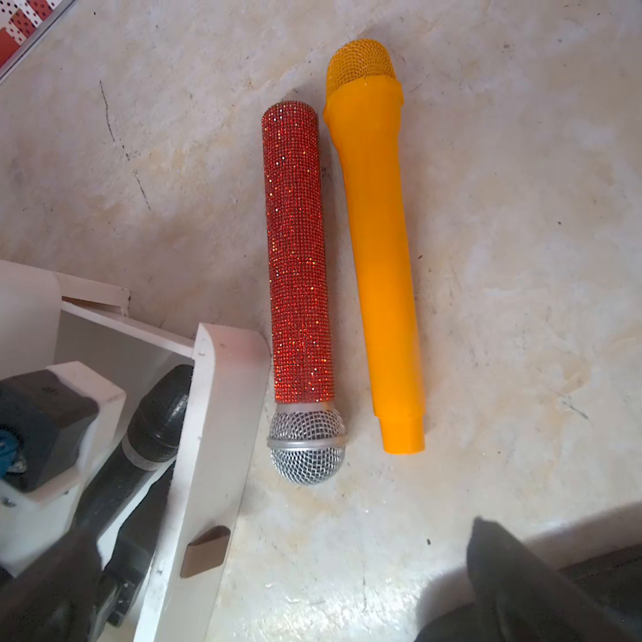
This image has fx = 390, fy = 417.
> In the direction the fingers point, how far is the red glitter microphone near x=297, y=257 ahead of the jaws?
About 0.187 m, forward only.
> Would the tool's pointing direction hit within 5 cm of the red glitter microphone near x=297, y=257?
yes
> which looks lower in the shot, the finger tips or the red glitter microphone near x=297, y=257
In the shot, the finger tips appear lower than the red glitter microphone near x=297, y=257.
